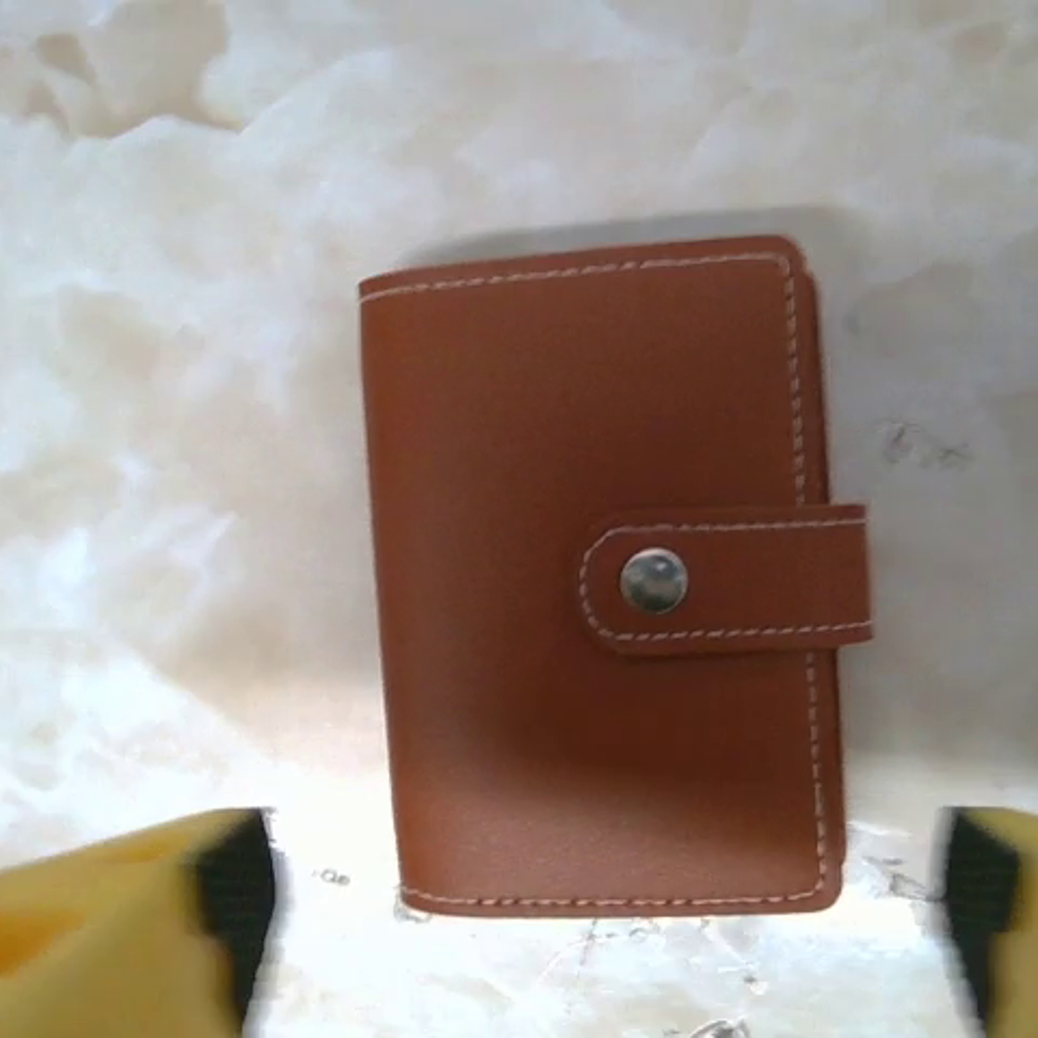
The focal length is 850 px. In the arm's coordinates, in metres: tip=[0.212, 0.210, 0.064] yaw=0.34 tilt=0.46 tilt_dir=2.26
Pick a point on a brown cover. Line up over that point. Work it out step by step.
Brown cover: at (578, 409)
Going straight down, the gripper lands at: (649, 754)
Gap right in the image ≈ -0.011 m
Gap up in the image ≈ 0.053 m
Image right, in the arm's axes = (cos(yaw), sin(yaw)) = (cos(0.34), sin(0.34)) = (0.943, 0.333)
Image up, in the arm's axes = (-sin(yaw), cos(yaw)) = (-0.333, 0.943)
Move = gap right × image right + gap up × image up = -0.011 × (0.943, 0.333) + 0.053 × (-0.333, 0.943) = (-0.028, 0.046) m
New position = tip + move = (0.212, 0.210) + (-0.028, 0.046) = (0.184, 0.256) m
Length of the move = √((-0.028)² + 0.046²) = 0.054 m
Lined up already (within 0.02 m)? 0.054 ≥ 0.02, so no
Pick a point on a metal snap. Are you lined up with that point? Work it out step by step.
Metal snap: at (656, 574)
Going straight down, the gripper lands at: (649, 754)
Gap right in the image ≈ 0.001 m
Gap up in the image ≈ 0.027 m
Image right, in the arm's axes = (cos(yaw), sin(yaw)) = (cos(0.34), sin(0.34)) = (0.943, 0.333)
Image up, in the arm's axes = (-sin(yaw), cos(yaw)) = (-0.333, 0.943)
Move = gap right × image right + gap up × image up = 0.001 × (0.943, 0.333) + 0.027 × (-0.333, 0.943) = (-0.008, 0.026) m
New position = tip + move = (0.212, 0.210) + (-0.008, 0.026) = (0.204, 0.236) m
Length of the move = √((-0.008)² + 0.026²) = 0.027 m
Lined up (within 0.02 m)? 0.027 ≥ 0.02, so no
